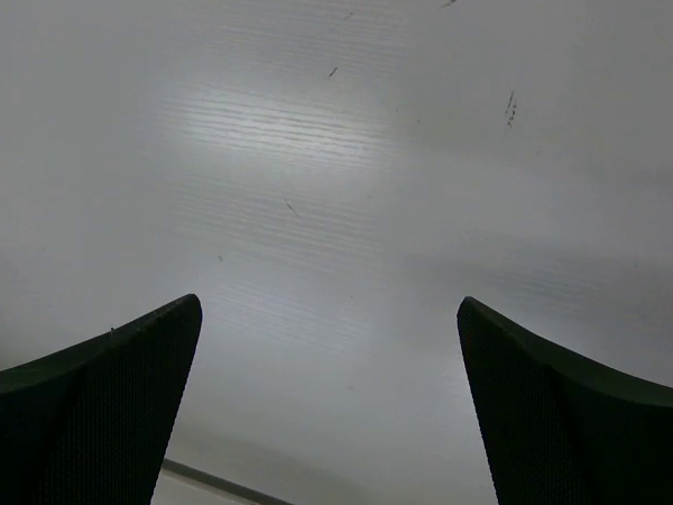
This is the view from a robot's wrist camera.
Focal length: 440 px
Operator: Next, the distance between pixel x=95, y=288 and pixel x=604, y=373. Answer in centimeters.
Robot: 39.4 centimeters.
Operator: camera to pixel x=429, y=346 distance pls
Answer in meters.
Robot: 0.309 meters.
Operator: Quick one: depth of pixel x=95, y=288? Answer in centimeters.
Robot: 38.0 centimeters.
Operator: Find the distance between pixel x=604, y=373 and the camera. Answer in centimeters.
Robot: 8.1 centimeters.
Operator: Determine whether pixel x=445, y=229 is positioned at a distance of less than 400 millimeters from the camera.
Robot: Yep.
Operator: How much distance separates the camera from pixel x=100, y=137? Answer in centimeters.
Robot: 34.9 centimeters.
